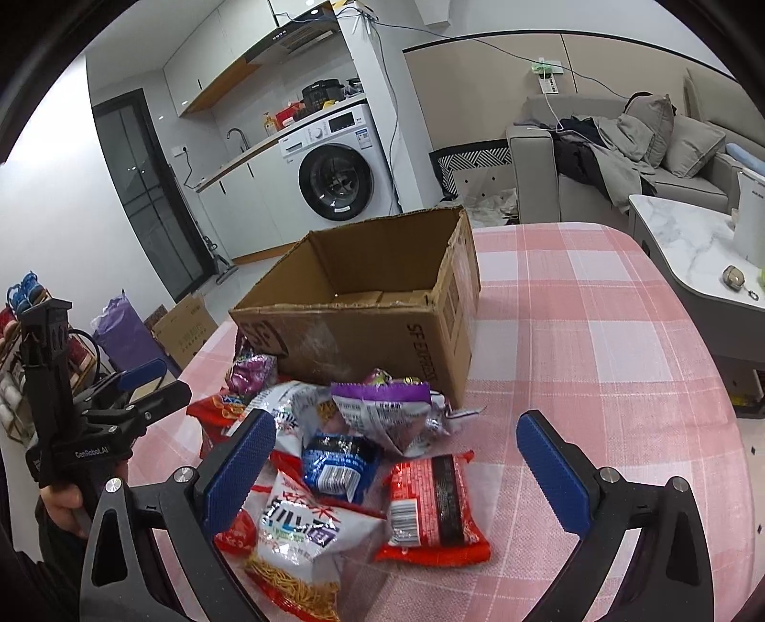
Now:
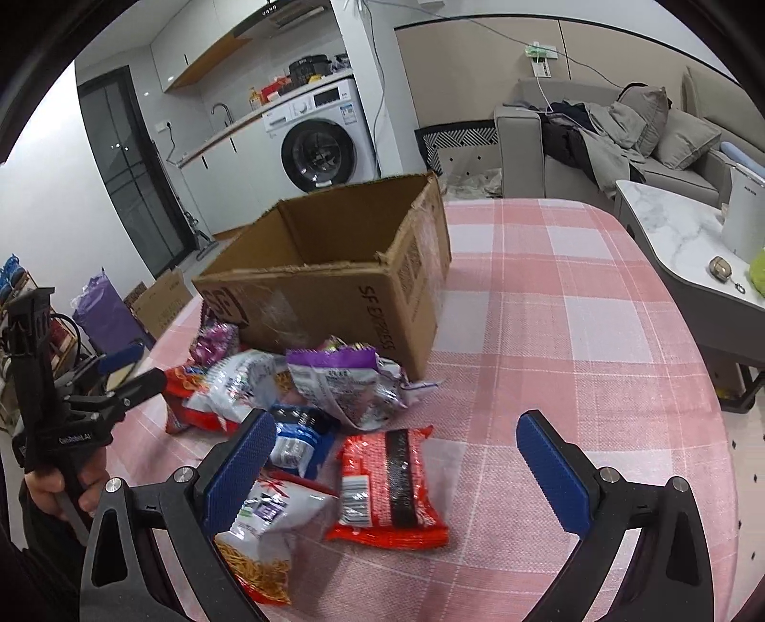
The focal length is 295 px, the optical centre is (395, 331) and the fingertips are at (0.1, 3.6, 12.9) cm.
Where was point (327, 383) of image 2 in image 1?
[377, 414]
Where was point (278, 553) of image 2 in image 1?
[328, 575]
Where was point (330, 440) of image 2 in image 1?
[375, 467]
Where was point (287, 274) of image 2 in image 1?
[333, 310]
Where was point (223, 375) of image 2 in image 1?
[266, 406]
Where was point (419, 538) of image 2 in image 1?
[464, 554]
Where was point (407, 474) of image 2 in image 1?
[454, 497]
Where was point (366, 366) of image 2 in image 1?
[420, 400]
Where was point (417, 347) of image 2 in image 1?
[457, 378]
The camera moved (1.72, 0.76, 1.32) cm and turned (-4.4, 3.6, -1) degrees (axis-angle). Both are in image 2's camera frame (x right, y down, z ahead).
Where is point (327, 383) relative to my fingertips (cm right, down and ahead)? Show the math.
Same point in image 1: (377, 414)
Lens distortion: small
Corrected for the turn = (377, 414) rotated by (4.4, -3.6, 1) degrees = (358, 390)
Parallax in x = 358 − 327 = 31 px
Pixels from centre = 358 − 395 = -37 px
Depth = (focal length × move right − pixels from centre × move ahead) ÷ parallax = (295 × 1.72 − (-37) × 1.32) ÷ 31 = (507.4 − (-48.84)) ÷ 31 = 556.24 ÷ 31 = 17.9 cm
Right of the camera ≈ -4.3 cm
Down from the camera ≈ 3.2 cm
From the fingertips = (right, down, depth) − fingertips = (-4.3, 3.2, 17.9) − (0.1, 3.6, 12.9) = (-4.4, -0.4, 5.0) cm
Between the fingers? no
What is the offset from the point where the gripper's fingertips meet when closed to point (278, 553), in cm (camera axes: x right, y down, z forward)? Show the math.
Same point in image 1: (328, 575)
Lens distortion: too large to triangulate
Depth by eye ≈ 12.7 cm
Right of the camera ≈ -7.0 cm
Down from the camera ≈ 13.2 cm
From the fingertips = (right, down, depth) − fingertips = (-7.0, 13.2, 12.7) − (0.1, 3.6, 12.9) = (-7.1, 9.6, -0.2) cm
Between the fingers? no
